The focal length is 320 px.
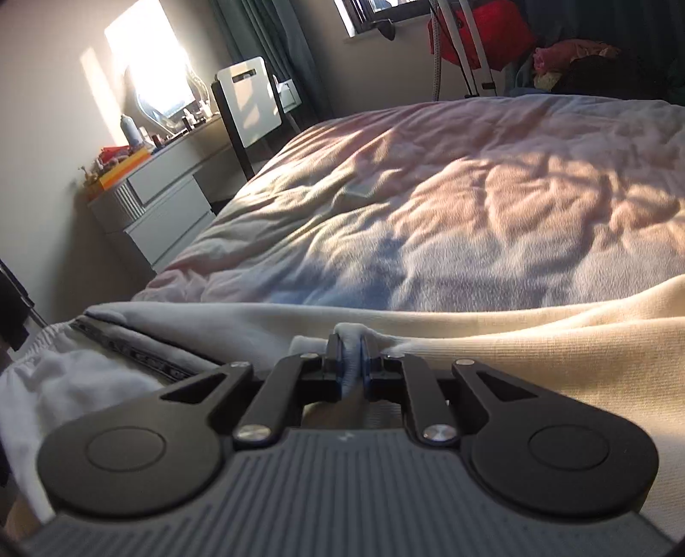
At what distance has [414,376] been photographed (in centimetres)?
8.4

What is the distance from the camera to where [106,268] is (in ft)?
3.68

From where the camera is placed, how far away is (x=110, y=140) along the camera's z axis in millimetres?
1054

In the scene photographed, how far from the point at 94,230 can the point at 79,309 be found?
14.02 inches

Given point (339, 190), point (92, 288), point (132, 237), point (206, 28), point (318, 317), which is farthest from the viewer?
point (206, 28)

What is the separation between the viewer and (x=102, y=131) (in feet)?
3.33

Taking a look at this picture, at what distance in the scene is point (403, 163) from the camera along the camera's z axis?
394mm

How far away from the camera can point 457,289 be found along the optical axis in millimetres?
205

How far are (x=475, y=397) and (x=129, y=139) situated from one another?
55.12 inches

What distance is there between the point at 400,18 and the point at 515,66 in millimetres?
668

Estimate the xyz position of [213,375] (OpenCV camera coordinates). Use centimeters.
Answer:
(-3.8, 3.0, 8.1)

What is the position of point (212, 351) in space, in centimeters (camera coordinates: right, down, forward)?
(-9.2, 5.6, 19.6)

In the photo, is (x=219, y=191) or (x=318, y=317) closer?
(x=318, y=317)

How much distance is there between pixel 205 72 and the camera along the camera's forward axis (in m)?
1.44

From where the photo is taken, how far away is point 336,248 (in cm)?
30.4

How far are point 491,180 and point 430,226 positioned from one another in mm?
93
